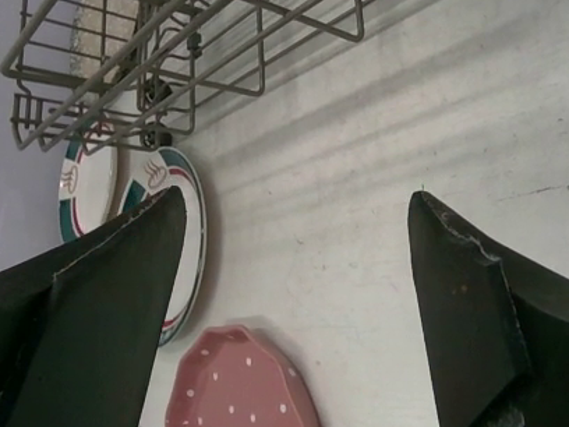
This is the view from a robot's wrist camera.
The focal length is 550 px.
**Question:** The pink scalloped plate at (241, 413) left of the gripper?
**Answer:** Yes

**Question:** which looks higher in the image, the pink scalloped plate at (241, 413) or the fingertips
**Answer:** The fingertips are higher in the image.

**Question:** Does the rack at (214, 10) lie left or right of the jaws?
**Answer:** Pretty sure it's left.

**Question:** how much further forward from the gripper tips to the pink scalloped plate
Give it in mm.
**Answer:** About 22 millimeters.

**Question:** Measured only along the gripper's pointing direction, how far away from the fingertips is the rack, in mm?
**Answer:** About 159 millimeters, forward only.

